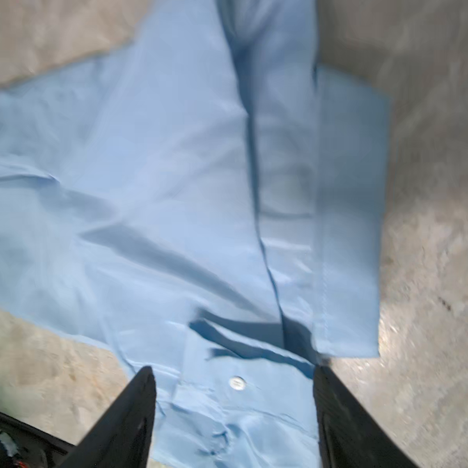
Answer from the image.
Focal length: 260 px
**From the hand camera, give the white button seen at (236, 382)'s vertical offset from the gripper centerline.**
down: 0.088 metres

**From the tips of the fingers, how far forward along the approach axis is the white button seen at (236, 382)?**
0.061 metres

